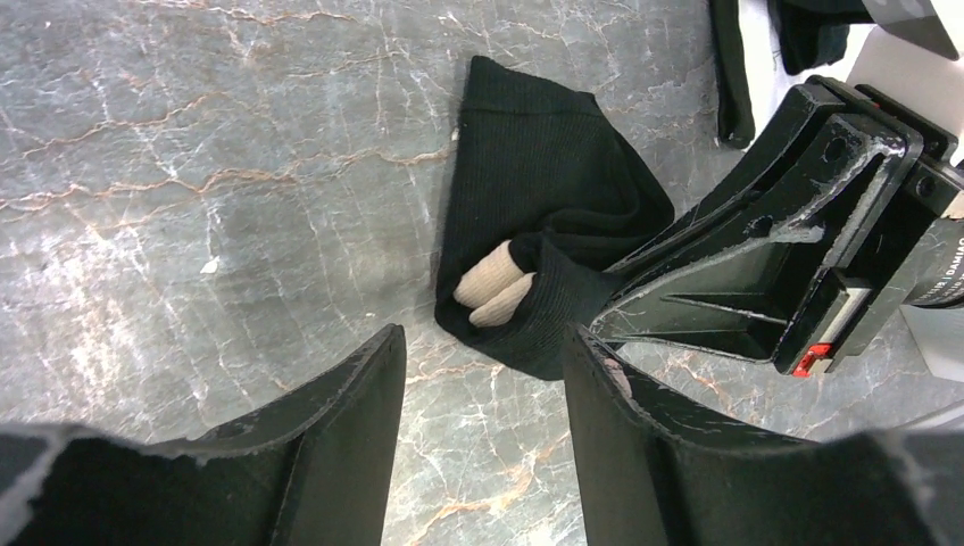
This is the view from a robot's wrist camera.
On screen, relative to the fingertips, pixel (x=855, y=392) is lower.
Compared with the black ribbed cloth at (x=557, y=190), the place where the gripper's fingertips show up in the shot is lower.
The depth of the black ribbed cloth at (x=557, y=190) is 220 millimeters.
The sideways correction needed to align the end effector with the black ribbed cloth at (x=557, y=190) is 33 millimeters to the right.
